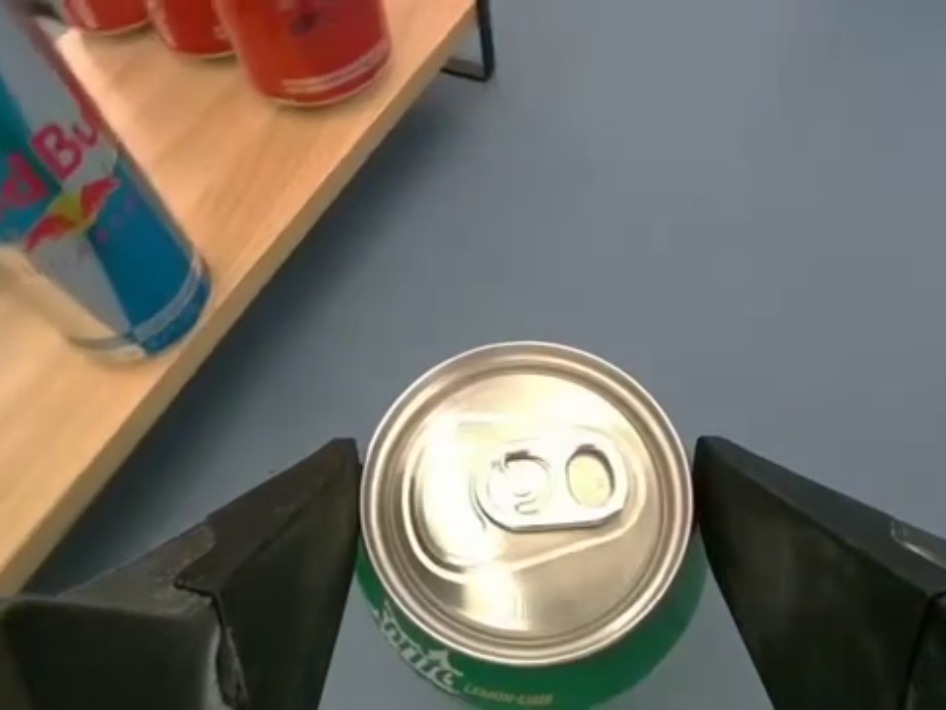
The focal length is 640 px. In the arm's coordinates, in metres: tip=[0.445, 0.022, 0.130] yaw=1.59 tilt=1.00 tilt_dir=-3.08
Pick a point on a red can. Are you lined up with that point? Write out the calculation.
Red can: at (312, 42)
Where the gripper would land if lowered straight down: (527, 473)
Offset right in the picture ≈ -0.071 m
Offset up in the picture ≈ 0.196 m
Picture right, in the arm's axes = (cos(yaw), sin(yaw)) = (cos(1.59), sin(1.59)) = (-0.019, 1.000)
Picture up, in the arm's axes = (-sin(yaw), cos(yaw)) = (-1.000, -0.019)
Move = offset right × picture right + offset up × picture up = -0.071 × (-0.019, 1.000) + 0.196 × (-1.000, -0.019) = (-0.195, -0.075) m
Goal = tip + move = (0.445, 0.022) + (-0.195, -0.075) = (0.250, -0.053) m
Length of the move = √((-0.195)² + (-0.075)²) = 0.209 m
Lined up (within 0.02 m)? 0.209 ≥ 0.02, so no
